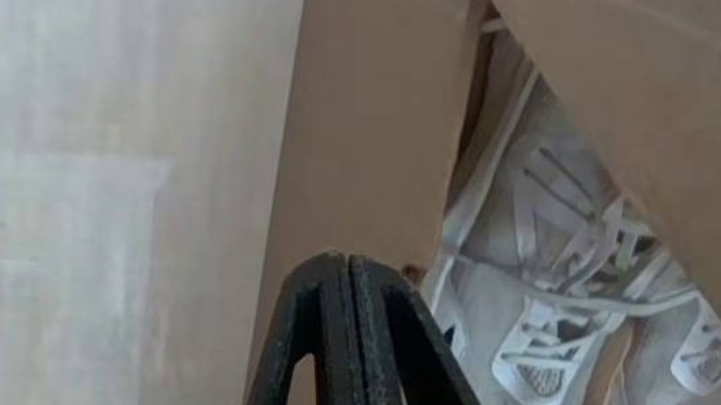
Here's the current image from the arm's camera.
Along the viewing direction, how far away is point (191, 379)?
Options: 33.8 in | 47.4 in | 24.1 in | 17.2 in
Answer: 17.2 in
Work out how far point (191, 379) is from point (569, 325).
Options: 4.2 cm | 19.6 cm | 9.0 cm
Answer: 19.6 cm
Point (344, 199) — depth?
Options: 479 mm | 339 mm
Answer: 339 mm
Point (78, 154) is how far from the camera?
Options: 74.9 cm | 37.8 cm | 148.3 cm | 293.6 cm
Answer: 37.8 cm
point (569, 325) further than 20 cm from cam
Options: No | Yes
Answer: Yes
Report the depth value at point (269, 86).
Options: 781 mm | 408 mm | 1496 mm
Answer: 408 mm
